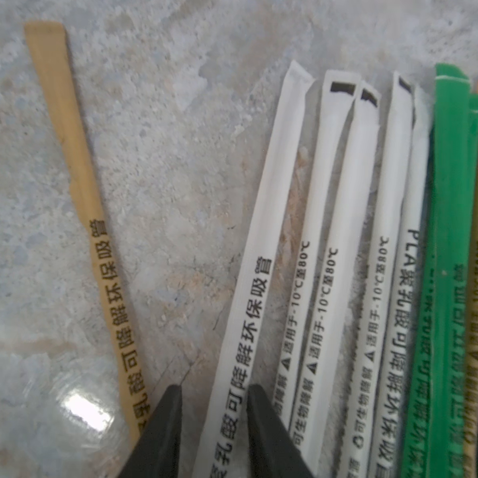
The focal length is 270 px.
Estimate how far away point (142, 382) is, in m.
0.096
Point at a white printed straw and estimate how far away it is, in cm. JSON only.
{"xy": [269, 231], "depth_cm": 10.7}
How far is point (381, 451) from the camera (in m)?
0.099
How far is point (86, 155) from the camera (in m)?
0.105
